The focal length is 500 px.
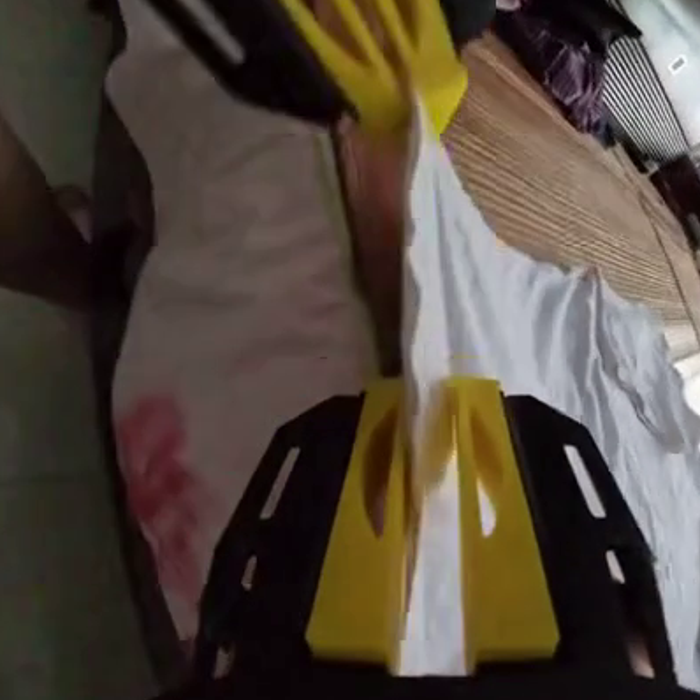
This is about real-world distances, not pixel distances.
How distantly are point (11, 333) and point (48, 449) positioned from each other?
0.789 feet

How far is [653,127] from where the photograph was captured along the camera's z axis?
209.3 cm

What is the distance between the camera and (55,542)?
2.765ft

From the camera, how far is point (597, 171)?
1069 mm

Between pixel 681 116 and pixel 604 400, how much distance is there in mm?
2429

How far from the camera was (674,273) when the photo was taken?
4.617 ft

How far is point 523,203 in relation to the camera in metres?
0.616

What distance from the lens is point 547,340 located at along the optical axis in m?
0.501

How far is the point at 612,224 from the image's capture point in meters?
0.977

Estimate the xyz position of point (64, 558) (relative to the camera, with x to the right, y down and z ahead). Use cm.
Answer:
(-56.1, 39.9, 84.5)

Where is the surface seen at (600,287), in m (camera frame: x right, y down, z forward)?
(0.386, -0.095, 0.701)

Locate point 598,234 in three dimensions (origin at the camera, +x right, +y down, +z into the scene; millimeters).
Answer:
(467, -217, 845)

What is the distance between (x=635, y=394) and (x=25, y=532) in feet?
3.587

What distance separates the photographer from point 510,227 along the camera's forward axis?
1.836ft

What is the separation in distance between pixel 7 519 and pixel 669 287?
5.590 feet

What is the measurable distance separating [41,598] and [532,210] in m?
1.074

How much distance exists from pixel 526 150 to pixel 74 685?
1251mm

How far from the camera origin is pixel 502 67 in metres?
0.817
